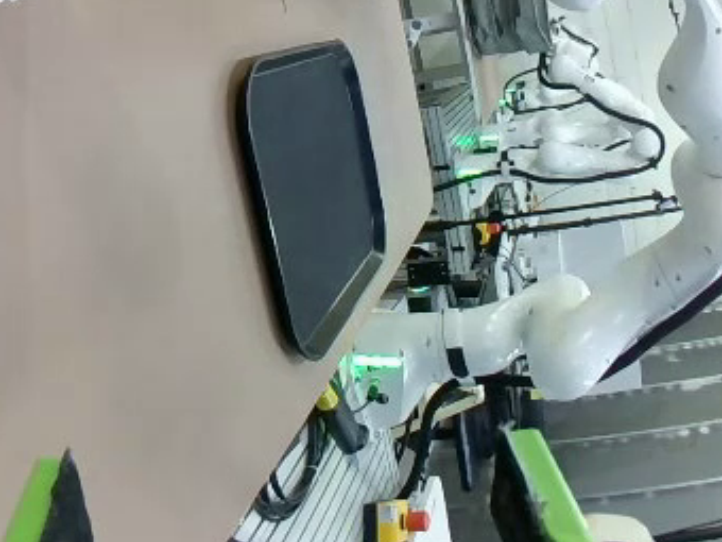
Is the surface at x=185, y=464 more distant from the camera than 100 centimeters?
nope
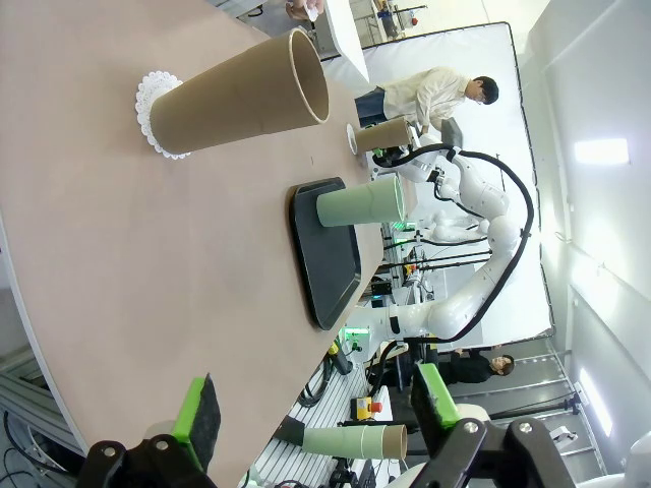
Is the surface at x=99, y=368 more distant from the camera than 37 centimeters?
nope
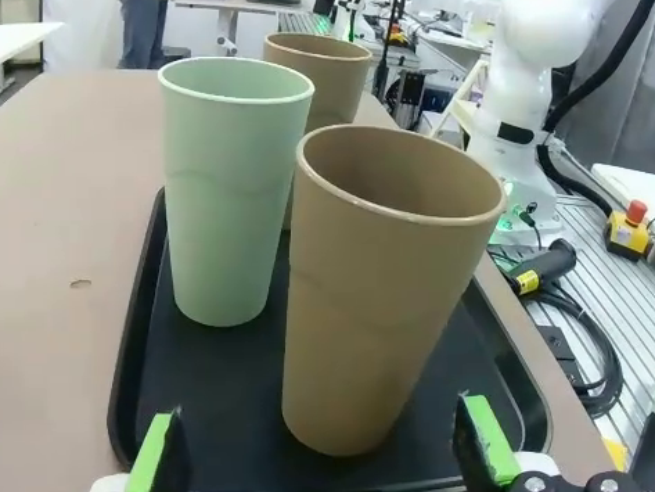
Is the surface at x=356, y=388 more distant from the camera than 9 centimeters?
yep
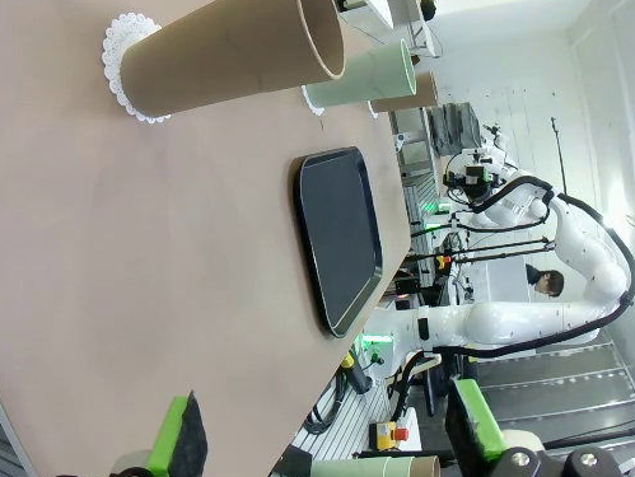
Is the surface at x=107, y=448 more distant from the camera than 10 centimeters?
yep
